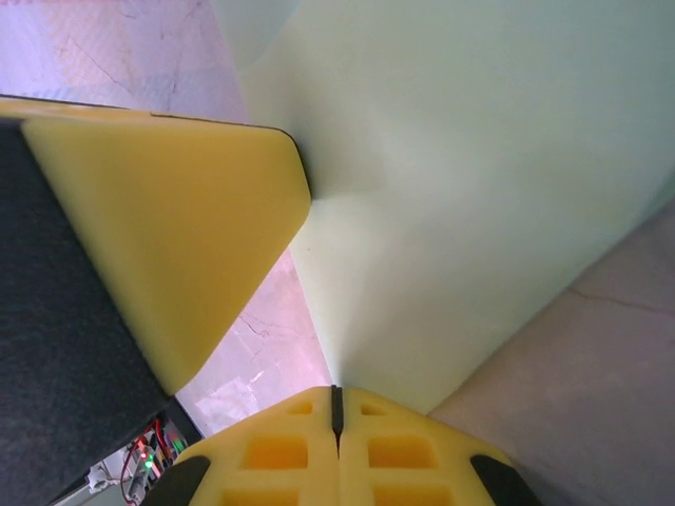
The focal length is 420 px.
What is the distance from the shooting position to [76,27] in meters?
0.148

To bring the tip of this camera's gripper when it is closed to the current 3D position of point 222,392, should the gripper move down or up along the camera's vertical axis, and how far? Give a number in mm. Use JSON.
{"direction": "down", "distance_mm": 28}

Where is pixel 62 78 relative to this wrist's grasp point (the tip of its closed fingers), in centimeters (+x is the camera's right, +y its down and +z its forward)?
(-12.9, -11.8, 10.1)

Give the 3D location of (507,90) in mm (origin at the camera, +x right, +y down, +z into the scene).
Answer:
(18, -17, 43)

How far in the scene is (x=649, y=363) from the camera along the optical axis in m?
0.042

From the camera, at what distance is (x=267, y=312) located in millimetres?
113

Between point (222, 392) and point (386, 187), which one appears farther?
point (222, 392)

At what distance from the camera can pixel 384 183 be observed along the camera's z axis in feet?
0.201

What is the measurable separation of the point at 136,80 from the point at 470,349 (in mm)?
120

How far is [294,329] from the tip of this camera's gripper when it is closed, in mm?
23

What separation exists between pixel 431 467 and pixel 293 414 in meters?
0.027

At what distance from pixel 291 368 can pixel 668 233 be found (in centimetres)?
9.5

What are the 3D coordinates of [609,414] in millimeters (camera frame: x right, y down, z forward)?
(32, 19, 48)

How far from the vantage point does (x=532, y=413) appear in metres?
0.057

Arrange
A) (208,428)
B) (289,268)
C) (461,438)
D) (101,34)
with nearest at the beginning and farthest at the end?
(461,438) → (289,268) → (101,34) → (208,428)

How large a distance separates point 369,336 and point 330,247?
0.019m

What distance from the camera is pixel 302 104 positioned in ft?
0.226

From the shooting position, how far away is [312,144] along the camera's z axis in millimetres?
71

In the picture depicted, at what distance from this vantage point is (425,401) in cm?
7.4

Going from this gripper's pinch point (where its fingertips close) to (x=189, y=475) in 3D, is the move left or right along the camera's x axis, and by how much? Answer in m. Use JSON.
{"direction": "left", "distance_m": 0.022}

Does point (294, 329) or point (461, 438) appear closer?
point (461, 438)

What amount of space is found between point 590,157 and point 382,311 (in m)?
0.042

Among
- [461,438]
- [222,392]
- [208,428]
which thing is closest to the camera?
[461,438]

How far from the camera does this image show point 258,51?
0.072 meters

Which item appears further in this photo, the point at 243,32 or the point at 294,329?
the point at 294,329

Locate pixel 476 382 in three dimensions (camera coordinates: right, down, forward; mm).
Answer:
(22, 19, 63)

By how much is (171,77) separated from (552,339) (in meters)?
0.102
